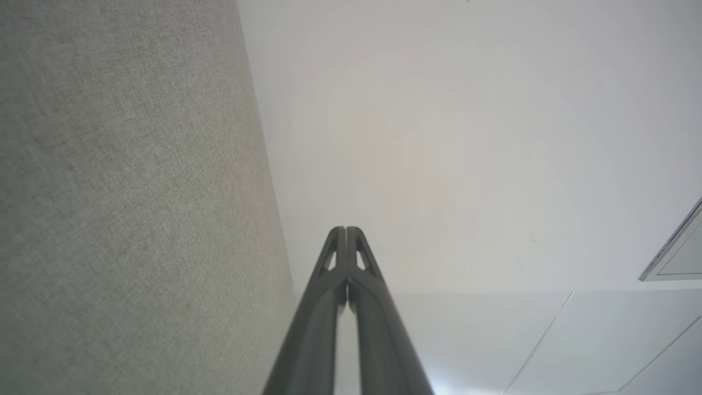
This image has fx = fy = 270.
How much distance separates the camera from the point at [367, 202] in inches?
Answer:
~26.1 in
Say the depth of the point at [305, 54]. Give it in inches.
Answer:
~19.8 in
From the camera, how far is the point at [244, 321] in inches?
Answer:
~12.1 in
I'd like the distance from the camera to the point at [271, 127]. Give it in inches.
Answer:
~22.7 in
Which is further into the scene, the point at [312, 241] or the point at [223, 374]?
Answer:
the point at [312, 241]
